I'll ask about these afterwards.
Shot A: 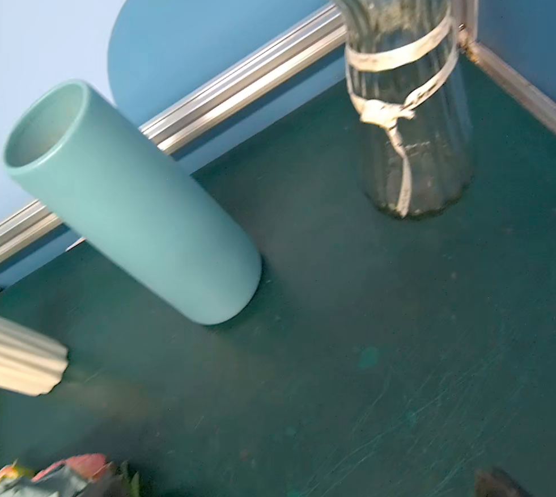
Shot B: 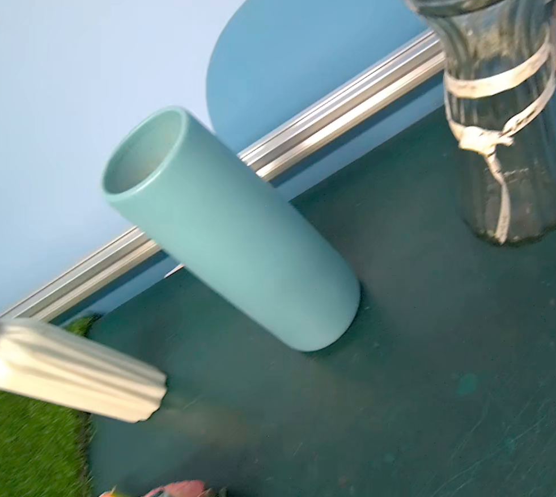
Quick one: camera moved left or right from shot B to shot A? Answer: Right
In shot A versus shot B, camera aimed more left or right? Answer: Right
